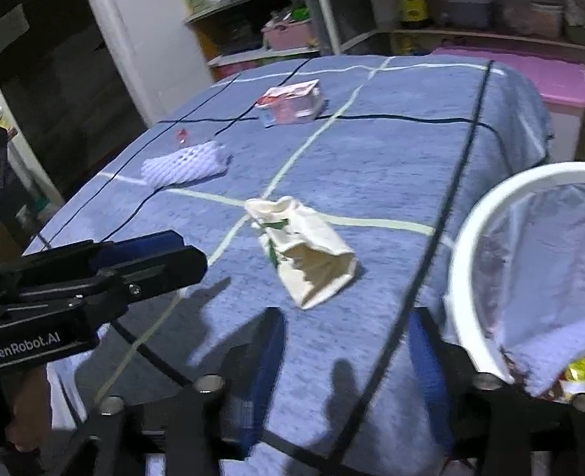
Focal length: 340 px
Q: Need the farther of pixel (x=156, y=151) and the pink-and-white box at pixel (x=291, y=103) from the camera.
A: pixel (x=156, y=151)
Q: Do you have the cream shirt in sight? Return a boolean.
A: False
